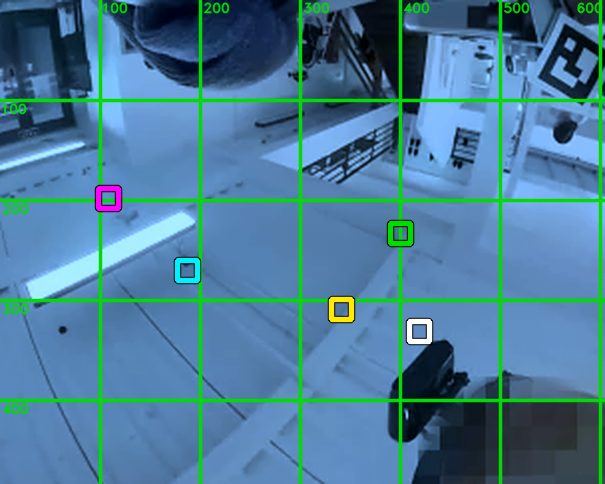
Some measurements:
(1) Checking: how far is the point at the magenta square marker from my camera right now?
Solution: 3.03 meters.
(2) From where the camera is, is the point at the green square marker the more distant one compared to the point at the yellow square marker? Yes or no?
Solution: Yes.
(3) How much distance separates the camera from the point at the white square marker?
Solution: 2.10 meters.
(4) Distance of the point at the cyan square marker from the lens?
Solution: 2.31 meters.
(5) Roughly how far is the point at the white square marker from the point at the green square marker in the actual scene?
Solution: 0.97 meters.
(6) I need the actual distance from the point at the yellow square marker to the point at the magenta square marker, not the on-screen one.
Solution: 2.79 meters.
